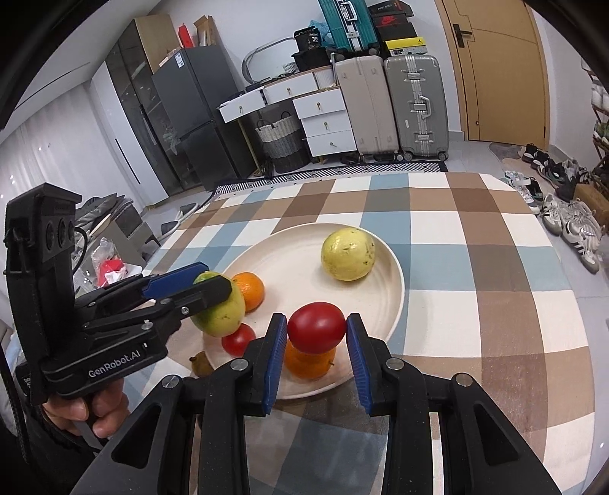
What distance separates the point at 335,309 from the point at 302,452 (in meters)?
0.13

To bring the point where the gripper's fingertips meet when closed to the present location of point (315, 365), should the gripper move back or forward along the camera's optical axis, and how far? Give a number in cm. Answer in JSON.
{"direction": "forward", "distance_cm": 3.5}

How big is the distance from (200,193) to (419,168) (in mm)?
2386

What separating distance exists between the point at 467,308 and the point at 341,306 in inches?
5.00

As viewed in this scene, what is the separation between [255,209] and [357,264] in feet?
1.02

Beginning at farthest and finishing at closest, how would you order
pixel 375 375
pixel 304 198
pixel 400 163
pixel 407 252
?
pixel 400 163 > pixel 304 198 > pixel 407 252 > pixel 375 375

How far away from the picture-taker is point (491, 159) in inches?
53.52

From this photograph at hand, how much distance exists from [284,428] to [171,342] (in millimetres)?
205

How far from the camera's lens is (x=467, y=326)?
0.576ft

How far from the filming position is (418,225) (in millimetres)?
289

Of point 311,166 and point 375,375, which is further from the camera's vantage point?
point 311,166

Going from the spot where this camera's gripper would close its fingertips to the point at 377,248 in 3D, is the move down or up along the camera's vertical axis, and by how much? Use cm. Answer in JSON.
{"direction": "up", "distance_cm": 5.3}

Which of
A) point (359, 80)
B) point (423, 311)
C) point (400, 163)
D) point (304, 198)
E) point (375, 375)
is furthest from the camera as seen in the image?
point (400, 163)

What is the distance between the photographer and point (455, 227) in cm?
26.4

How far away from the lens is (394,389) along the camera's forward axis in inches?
2.69

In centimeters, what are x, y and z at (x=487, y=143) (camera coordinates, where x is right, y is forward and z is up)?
(166.3, 158.0, 116.4)

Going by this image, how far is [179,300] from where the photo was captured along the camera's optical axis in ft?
0.43

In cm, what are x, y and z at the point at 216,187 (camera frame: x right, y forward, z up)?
(-109.9, 233.3, 83.8)

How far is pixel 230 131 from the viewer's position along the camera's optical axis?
187.9 cm

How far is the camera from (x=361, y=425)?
148 millimetres

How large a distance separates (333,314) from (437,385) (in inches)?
2.72

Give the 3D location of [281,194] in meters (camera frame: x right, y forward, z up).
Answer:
(-0.074, 0.477, 0.146)

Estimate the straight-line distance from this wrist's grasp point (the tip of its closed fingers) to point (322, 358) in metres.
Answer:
0.05

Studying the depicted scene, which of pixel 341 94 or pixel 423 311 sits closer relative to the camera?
pixel 423 311

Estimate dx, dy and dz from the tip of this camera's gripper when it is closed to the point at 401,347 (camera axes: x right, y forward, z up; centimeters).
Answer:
(7.3, 5.6, -3.7)

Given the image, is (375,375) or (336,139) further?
(336,139)

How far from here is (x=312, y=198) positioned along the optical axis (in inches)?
16.54
